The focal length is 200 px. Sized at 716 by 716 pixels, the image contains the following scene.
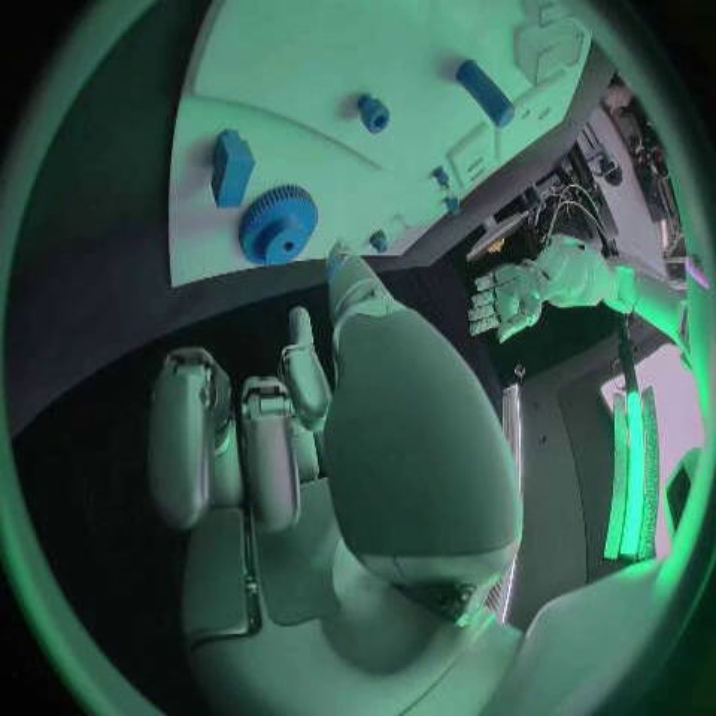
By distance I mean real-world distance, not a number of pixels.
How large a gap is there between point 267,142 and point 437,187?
222 millimetres

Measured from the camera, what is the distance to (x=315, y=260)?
24.0cm

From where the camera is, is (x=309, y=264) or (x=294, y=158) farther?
(x=309, y=264)

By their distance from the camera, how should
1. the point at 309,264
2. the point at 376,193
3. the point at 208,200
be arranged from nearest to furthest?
the point at 208,200 → the point at 376,193 → the point at 309,264

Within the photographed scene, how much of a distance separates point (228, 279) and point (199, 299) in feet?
0.105

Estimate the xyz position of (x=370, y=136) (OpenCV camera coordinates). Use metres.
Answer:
(0.011, -0.108, 0.094)

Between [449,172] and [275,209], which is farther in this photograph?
[449,172]

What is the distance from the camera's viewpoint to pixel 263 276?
19.9 centimetres

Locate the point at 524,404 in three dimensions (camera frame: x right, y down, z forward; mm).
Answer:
(2216, 486, 1998)

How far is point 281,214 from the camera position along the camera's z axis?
0.359 ft

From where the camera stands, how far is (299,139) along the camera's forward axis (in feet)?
0.270

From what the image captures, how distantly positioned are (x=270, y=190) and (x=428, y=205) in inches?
9.20

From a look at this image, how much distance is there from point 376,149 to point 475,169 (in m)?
0.182

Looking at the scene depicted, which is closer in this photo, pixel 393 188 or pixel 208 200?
pixel 208 200

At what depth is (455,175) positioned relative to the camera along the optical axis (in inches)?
7.62

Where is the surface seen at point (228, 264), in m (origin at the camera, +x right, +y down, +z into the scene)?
(-0.099, -0.060, 0.137)

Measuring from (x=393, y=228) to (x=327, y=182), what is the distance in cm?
16.0

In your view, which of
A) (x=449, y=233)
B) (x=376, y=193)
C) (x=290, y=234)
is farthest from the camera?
(x=449, y=233)

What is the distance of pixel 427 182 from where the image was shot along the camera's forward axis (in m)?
0.190

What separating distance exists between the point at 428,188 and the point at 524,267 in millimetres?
212

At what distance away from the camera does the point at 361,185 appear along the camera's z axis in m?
0.148

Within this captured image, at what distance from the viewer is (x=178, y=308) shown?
0.135m

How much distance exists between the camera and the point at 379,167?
13.6 centimetres
